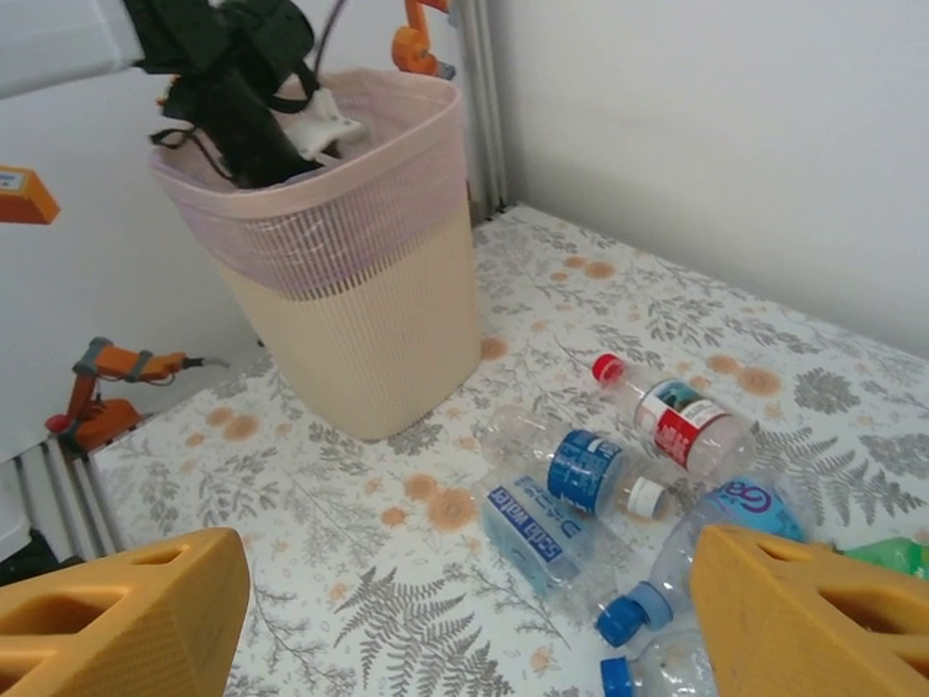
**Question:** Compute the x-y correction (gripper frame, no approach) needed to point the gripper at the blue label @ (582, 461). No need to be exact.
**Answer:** right by 10 cm and down by 22 cm

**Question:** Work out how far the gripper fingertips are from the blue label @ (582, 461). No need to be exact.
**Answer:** around 40 cm

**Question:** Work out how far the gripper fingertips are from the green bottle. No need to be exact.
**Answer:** around 43 cm

